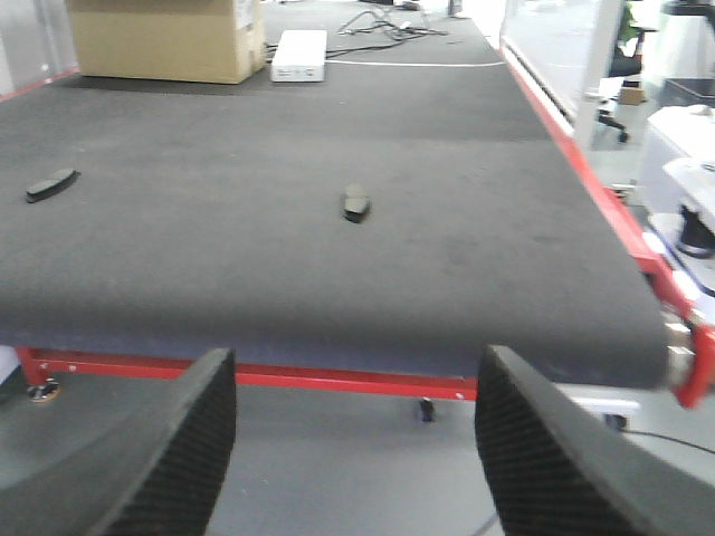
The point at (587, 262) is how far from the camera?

I'd estimate 666 mm.

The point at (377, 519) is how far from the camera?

I'd estimate 1305 mm.

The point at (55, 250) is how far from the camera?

I'd estimate 675 mm.

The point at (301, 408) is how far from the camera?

I'd estimate 1614 mm.

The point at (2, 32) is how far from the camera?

I'd estimate 1404 mm.

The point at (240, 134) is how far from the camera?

I'd estimate 1078 mm.

